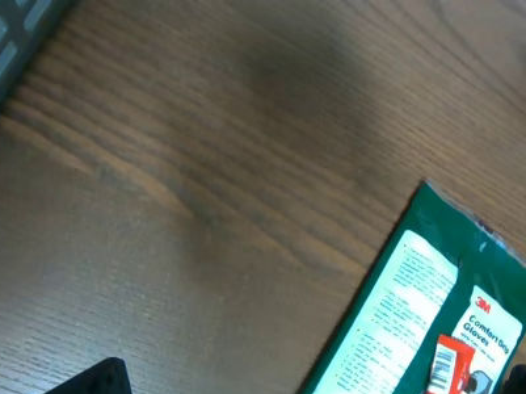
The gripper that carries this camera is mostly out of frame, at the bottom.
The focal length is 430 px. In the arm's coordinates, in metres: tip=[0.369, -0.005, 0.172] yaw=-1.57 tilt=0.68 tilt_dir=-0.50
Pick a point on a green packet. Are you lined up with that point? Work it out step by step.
Green packet: at (451, 284)
Spot straight below the gripper: (211, 325)
Offset right in the image ~ 0.169 m
Offset up in the image ~ 0.027 m
Image right, in the arm's axes = (cos(yaw), sin(yaw)) = (cos(-1.57), sin(-1.57)) = (0.001, -1.000)
Image up, in the arm's axes = (-sin(yaw), cos(yaw)) = (1.000, 0.001)
Move = offset right * image right + offset up * image up = 0.169 * (0.001, -1.000) + 0.027 * (1.000, 0.001) = (0.027, -0.169) m
New position = tip + move = (0.369, -0.005) + (0.027, -0.169) = (0.396, -0.174) m
Distance to move = sqrt(0.027**2 + (-0.169)**2) = 0.171 m
Lined up (within 0.02 m)? 0.171 >= 0.02, so no
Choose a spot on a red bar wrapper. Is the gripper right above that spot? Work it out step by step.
Red bar wrapper: at (454, 353)
Spot straight below the gripper: (211, 325)
Offset right in the image ~ 0.167 m
Offset up in the image ~ -0.022 m
Image right, in the arm's axes = (cos(yaw), sin(yaw)) = (cos(-1.57), sin(-1.57)) = (0.001, -1.000)
Image up, in the arm's axes = (-sin(yaw), cos(yaw)) = (1.000, 0.001)
Move = offset right * image right + offset up * image up = 0.167 * (0.001, -1.000) + (-0.022) * (1.000, 0.001) = (-0.022, -0.167) m
New position = tip + move = (0.369, -0.005) + (-0.022, -0.167) = (0.347, -0.172) m
Distance to move = sqrt((-0.022)**2 + (-0.167)**2) = 0.168 m
Lined up (within 0.02 m)? 0.168 >= 0.02, so no
